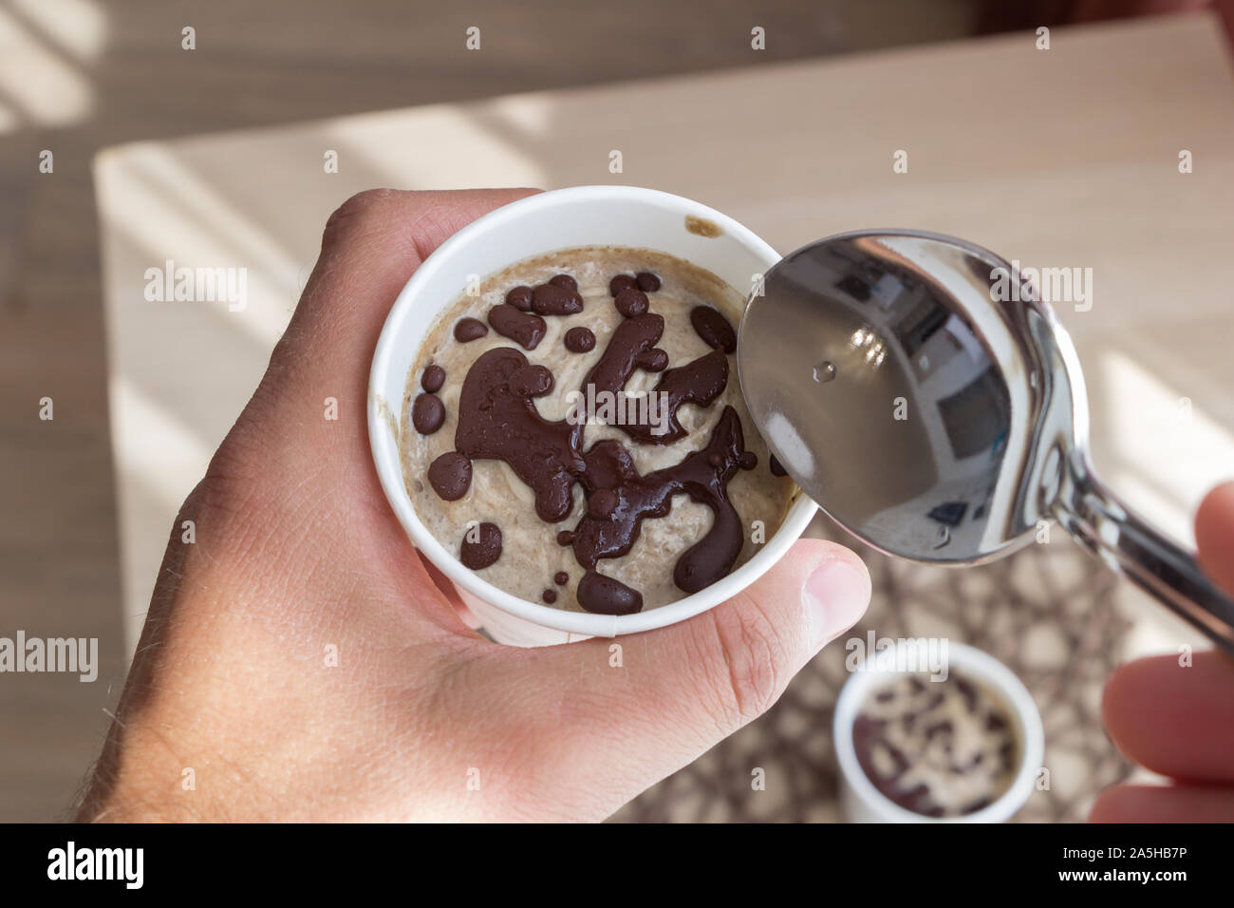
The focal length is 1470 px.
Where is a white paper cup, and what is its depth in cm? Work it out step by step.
Position in the image: (516, 246)
Edge pixels: (531, 643), (575, 187)
Size in pixels = √((575 - 531)² + (643 - 187)²) = 458 px
Actual size ≈ 8.5 cm
Distance = focal length × actual size / size in pixels = 1470 × 8.5 / 458 = 27.3 cm
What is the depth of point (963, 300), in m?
0.257
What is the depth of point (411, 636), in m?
0.257
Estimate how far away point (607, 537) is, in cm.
26.3
